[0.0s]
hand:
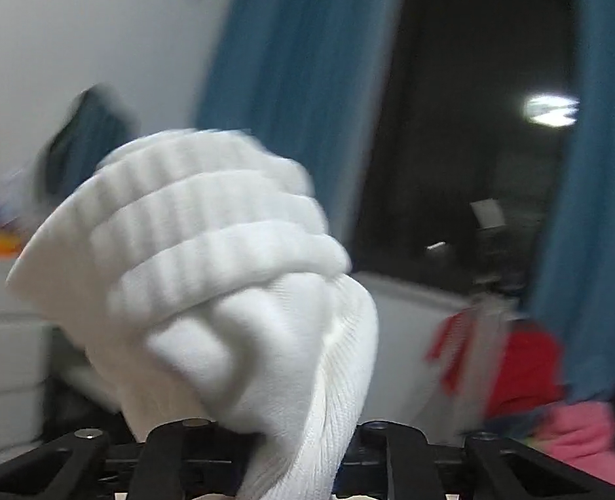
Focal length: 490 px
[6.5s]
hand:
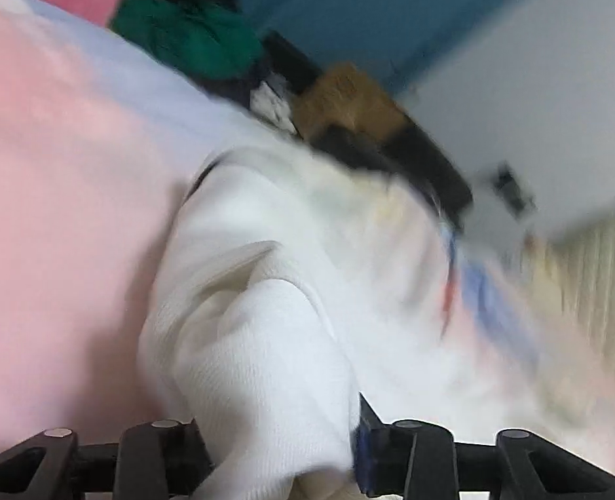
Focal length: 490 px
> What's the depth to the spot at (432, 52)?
5.3 ft
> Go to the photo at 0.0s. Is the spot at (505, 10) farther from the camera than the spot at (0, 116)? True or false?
true
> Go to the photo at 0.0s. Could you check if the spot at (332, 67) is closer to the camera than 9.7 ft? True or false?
true
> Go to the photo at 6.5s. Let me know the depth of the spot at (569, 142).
4.4 ft
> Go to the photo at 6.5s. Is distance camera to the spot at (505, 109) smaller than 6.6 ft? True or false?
true
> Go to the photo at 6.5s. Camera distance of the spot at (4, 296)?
0.4 ft
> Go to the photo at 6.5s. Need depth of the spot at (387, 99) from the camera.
4.5 ft
